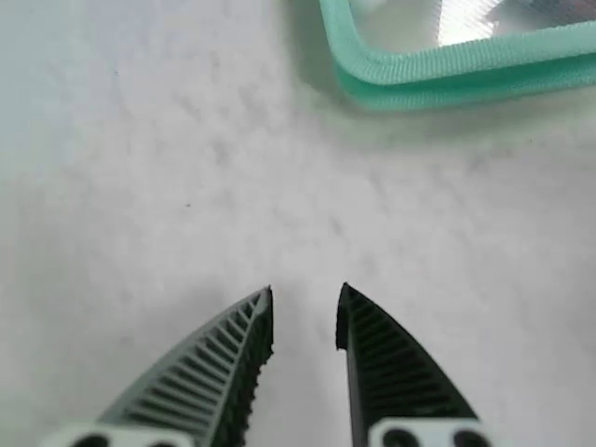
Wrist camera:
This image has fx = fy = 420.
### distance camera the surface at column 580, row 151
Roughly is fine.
17 centimeters.

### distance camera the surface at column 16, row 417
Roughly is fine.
18 centimeters.

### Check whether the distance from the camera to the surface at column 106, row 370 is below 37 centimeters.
Yes.

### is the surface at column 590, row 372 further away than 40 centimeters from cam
No.

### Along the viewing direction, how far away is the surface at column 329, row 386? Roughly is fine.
18 centimeters.

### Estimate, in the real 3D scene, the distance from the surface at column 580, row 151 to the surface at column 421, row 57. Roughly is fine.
8 centimeters.

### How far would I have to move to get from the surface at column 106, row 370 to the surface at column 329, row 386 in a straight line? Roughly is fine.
9 centimeters.

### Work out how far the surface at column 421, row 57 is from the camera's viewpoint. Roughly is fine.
16 centimeters.

